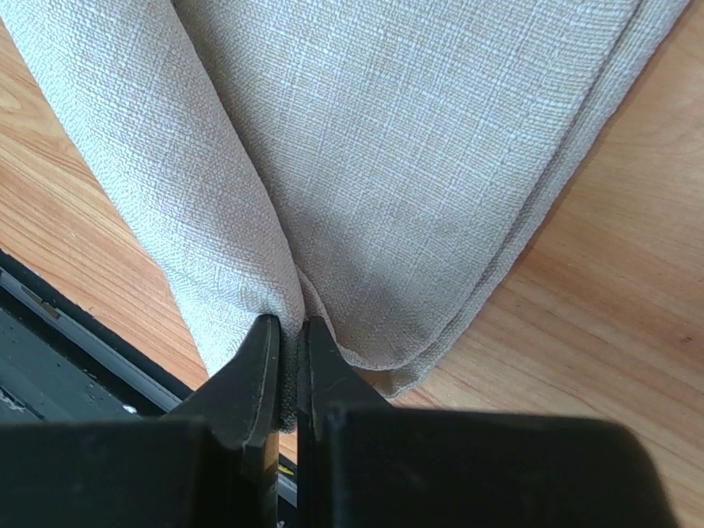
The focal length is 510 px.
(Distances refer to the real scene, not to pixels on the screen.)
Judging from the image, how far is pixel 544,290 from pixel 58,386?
Best guess: 24.7 cm.

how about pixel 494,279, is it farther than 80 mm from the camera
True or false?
true

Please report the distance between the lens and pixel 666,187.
Roughly 11.4 cm from the viewpoint.

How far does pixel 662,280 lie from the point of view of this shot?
Pixel 662,280 sits about 12.1 cm away.

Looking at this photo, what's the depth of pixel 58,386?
Around 25.7 cm.

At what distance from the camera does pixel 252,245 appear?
Maybe 13.7 cm.

